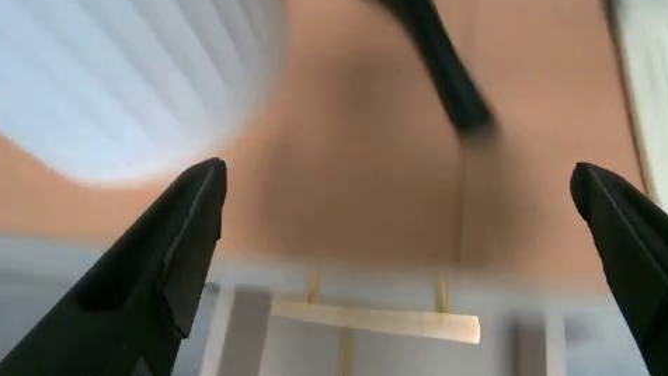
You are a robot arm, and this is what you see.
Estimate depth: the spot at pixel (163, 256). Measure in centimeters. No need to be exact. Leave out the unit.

9

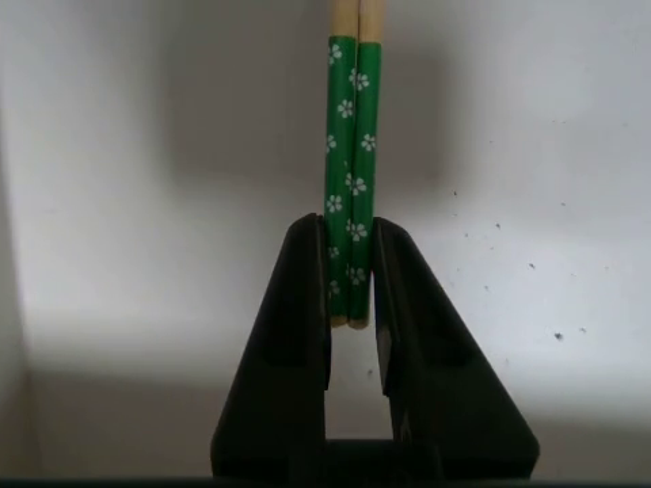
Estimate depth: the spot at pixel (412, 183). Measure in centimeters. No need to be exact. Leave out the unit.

16

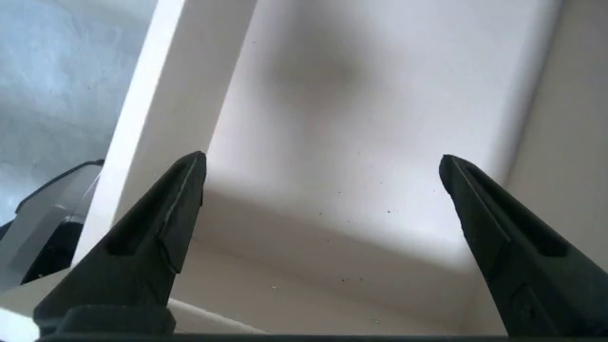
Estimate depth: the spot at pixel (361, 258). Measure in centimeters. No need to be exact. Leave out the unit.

34

